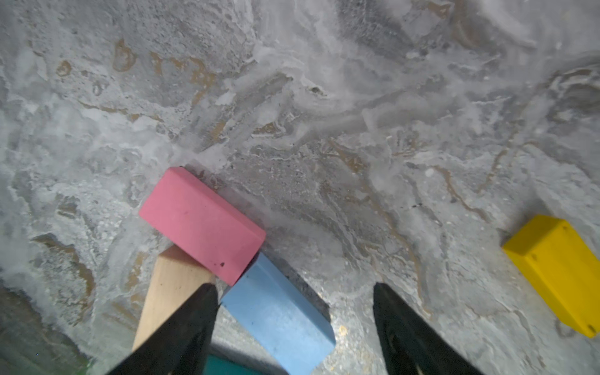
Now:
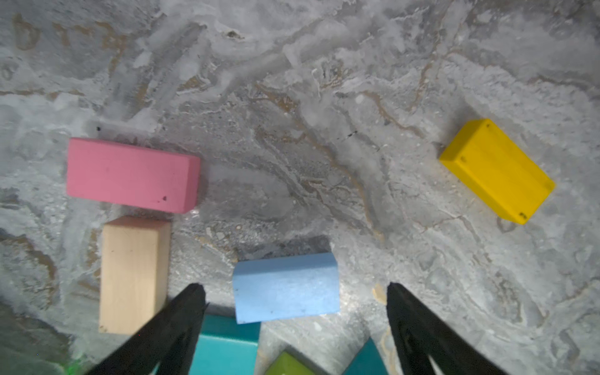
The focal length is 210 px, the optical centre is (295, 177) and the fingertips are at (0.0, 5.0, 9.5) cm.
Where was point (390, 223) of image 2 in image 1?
[442, 304]
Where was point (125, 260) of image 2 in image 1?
[172, 295]
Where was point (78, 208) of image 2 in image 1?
[131, 229]
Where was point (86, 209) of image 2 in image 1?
[138, 231]
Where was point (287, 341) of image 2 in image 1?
out of view
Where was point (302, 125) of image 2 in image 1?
[368, 187]
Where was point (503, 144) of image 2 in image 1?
[579, 250]
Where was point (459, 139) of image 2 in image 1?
[529, 233]
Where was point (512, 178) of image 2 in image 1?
[583, 286]
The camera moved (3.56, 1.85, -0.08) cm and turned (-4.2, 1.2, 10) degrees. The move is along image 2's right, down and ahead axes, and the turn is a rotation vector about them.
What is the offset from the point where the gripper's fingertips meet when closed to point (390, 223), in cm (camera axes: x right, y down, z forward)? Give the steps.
Same point in image 1: (442, 304)
Lens distortion: small
Corrected for the turn = (442, 304) rotated by (4.2, -1.2, -10) degrees = (448, 257)
Disparity in x = 448 - 390 = 58 px
Pixels from centre = 448 - 295 = 153 px
Depth = (focal length * move right - pixels from centre * move ahead) / disparity = (210 * 3.56 - 153 * (-0.08)) / 58 = (747.6 - (-12.24)) / 58 = 759.84 / 58 = 13.1 cm
Right of the camera ≈ 6.0 cm
Down from the camera ≈ 2.7 cm
Offset = (right, down, depth) - fingertips = (6.0, 2.7, 13.1) - (0.0, 5.0, 9.5) = (6.0, -2.3, 3.6) cm
Would the fingertips close on that exact spot? no
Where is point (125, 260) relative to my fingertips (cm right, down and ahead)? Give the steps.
Same point in image 1: (172, 295)
Lens distortion: small
Corrected for the turn = (172, 295) rotated by (4.2, -1.2, -10) degrees = (192, 296)
Disparity in x = 192 - 125 = 67 px
Pixels from centre = 192 - 295 = -103 px
Depth = (focal length * move right - pixels from centre * move ahead) / disparity = (210 * 3.56 - (-103) * (-0.08)) / 67 = (747.6 - 8.24) / 67 = 739.36 / 67 = 11.0 cm
Right of the camera ≈ -8.9 cm
Down from the camera ≈ 4.1 cm
Offset = (right, down, depth) - fingertips = (-8.9, 4.1, 11.0) - (0.0, 5.0, 9.5) = (-8.9, -0.9, 1.5) cm
Would the fingertips close on that exact spot? no
